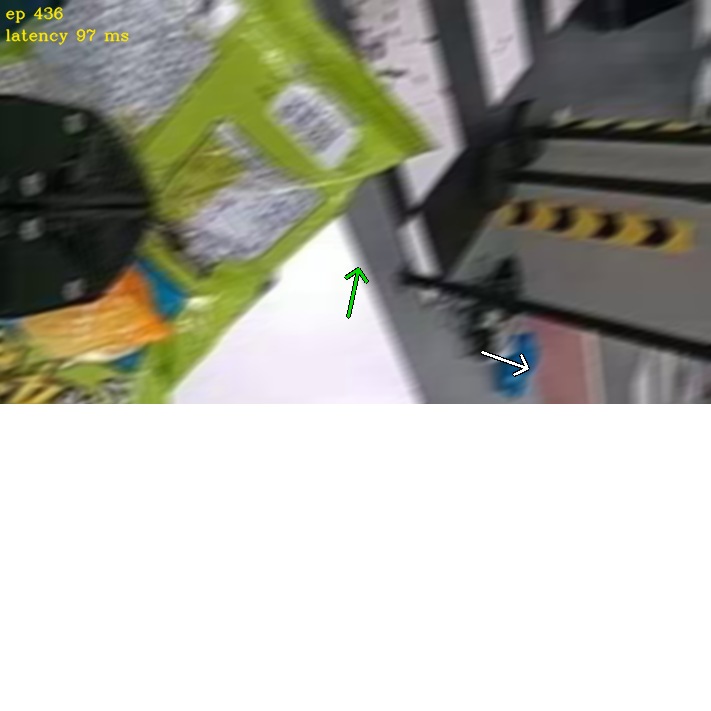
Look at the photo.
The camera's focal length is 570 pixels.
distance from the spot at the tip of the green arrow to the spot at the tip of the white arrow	8.9 feet
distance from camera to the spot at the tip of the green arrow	2.3 feet
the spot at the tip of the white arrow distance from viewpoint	10.2 feet
